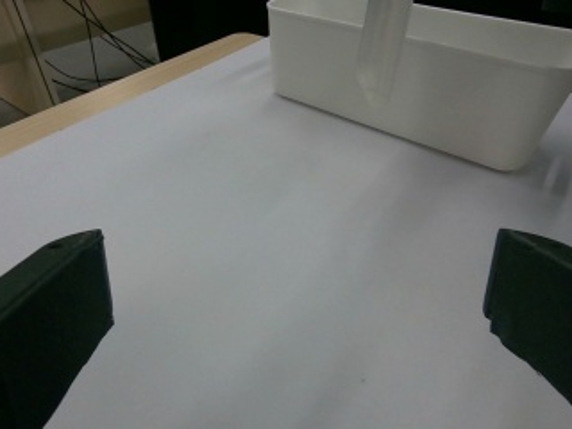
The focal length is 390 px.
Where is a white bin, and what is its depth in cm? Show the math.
Pixel: (462, 99)
Edges: (271, 53), (561, 104)
Size in the image = √((561 − 271)² + (104 − 53)²) = 294 px
Real size ≈ 26.0 cm
Distance = focal length × real size ÷ size in the image = 390 × 26.0 ÷ 294 = 34.5 cm
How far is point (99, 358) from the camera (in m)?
0.209
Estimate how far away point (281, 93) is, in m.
0.435
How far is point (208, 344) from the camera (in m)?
0.217
